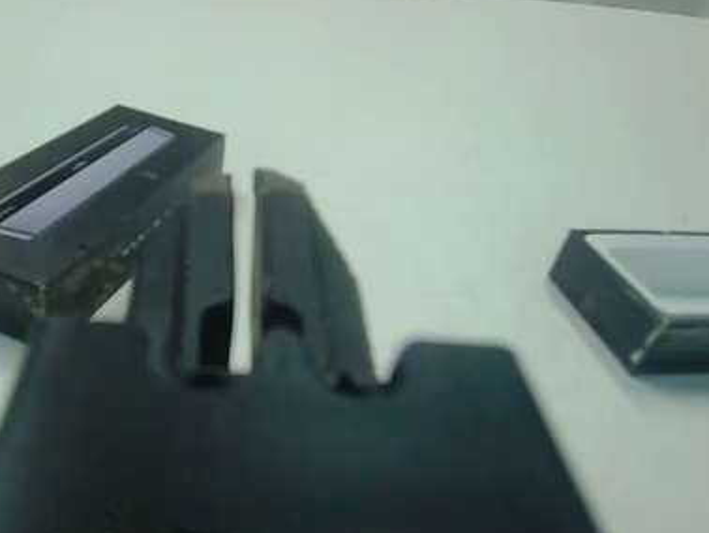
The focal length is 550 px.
### Is it the case that point (x=344, y=21) is closer to the camera than point (x=105, y=239)? Return a boolean.
False

### Quick one: depth of point (x=417, y=100)?
From where the picture was taken, point (x=417, y=100) is about 0.367 m away.

### Quick check: how far is point (x=344, y=21) from point (x=105, y=239)?
Point (x=105, y=239) lies at a distance from point (x=344, y=21) of about 0.413 m.

### How far does point (x=389, y=224) lie from the point of view of this shot?
The distance from the camera to point (x=389, y=224) is 0.242 m.

### What's the z-distance of point (x=409, y=276) from the camera?
From where the picture was taken, point (x=409, y=276) is about 0.215 m away.

